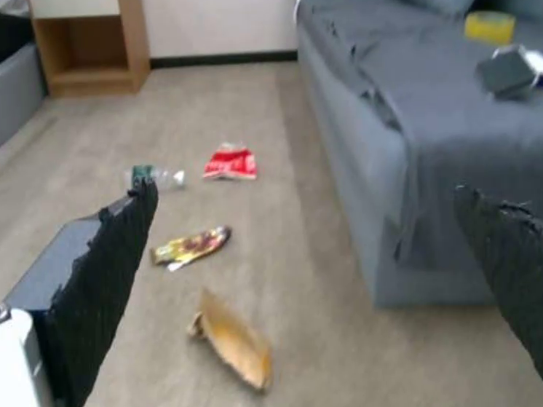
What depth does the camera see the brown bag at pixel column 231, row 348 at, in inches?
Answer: 25.6 inches or so.
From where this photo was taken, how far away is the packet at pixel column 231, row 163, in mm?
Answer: The depth is 1138 millimeters.
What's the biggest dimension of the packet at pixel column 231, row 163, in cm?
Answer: I'd put the packet at pixel column 231, row 163 at 15.5 centimeters.
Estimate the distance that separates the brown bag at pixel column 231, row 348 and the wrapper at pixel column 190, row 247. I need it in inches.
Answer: About 11.2 inches.
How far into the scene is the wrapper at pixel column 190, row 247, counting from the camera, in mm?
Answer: I'd estimate 877 millimeters.
